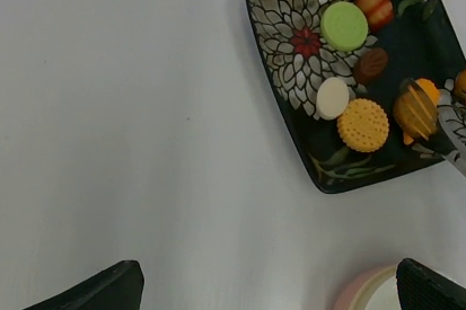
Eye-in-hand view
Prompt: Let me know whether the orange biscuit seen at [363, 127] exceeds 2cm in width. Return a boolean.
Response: true

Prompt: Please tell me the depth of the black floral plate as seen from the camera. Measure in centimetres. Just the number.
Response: 38.1

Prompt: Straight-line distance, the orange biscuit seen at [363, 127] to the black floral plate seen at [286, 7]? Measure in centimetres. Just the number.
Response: 12.5

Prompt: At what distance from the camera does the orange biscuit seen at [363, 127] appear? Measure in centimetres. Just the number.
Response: 37.8

